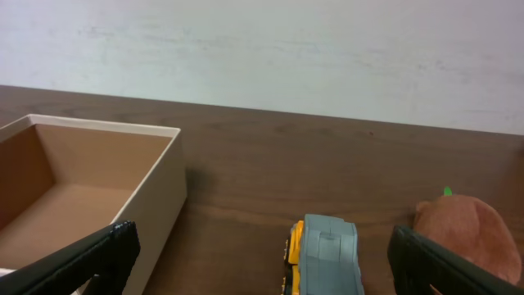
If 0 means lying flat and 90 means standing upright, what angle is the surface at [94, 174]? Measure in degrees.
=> 89
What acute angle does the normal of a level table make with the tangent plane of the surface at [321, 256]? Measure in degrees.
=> 73
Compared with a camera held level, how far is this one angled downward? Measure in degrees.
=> 31
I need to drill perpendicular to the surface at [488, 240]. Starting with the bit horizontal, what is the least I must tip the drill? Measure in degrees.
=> 62
